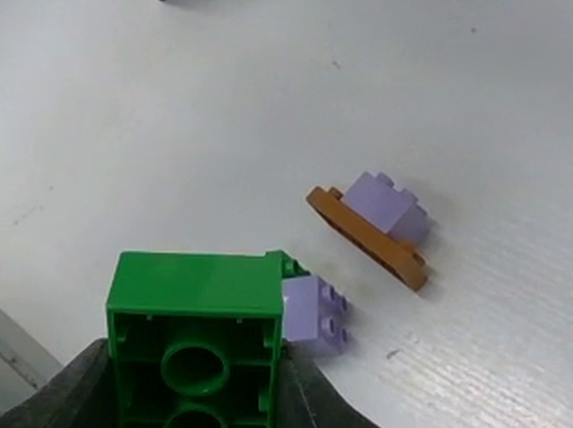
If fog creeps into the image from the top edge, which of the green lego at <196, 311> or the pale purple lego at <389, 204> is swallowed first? The pale purple lego.
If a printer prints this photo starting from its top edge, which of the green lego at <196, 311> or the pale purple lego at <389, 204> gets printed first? The pale purple lego.
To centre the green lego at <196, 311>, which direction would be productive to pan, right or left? Left.
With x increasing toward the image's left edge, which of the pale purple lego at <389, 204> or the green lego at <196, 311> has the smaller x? The pale purple lego.
